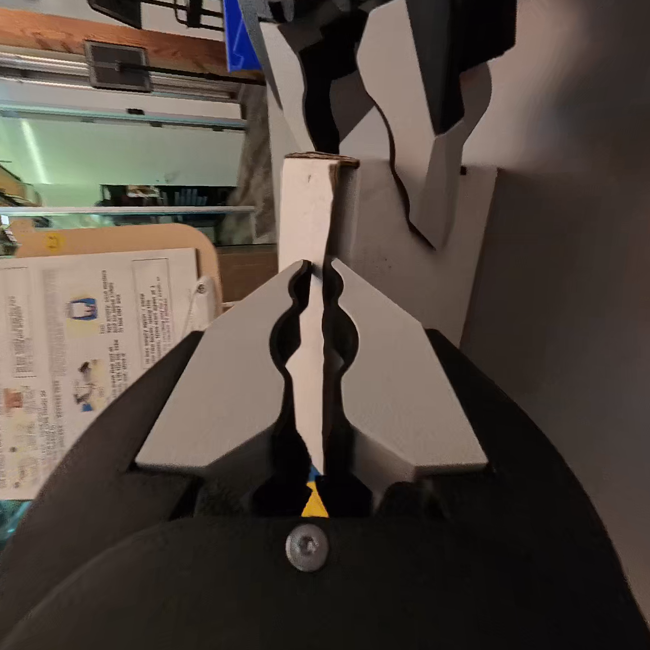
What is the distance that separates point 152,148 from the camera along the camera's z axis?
3862 millimetres

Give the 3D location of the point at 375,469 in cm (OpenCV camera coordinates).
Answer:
(0.9, 2.7, 7.2)

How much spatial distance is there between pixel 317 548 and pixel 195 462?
0.03 meters

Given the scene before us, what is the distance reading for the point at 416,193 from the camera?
0.14m

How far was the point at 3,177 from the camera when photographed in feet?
12.66

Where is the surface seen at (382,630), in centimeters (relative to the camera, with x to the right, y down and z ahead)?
(0.7, 3.6, 4.6)

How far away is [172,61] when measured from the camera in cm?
237.0

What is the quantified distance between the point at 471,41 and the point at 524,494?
129 mm

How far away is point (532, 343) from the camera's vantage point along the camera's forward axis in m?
0.19

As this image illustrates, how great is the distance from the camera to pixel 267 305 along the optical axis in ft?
0.35

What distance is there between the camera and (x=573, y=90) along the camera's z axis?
15.1 cm

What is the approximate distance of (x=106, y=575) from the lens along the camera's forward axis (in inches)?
1.98

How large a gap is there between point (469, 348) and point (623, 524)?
10.3 centimetres

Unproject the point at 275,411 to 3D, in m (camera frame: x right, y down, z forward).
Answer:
(-0.010, 0.017, 0.076)

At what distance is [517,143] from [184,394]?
194 mm

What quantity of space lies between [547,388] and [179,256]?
0.37 metres

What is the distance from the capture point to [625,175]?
5.51 inches
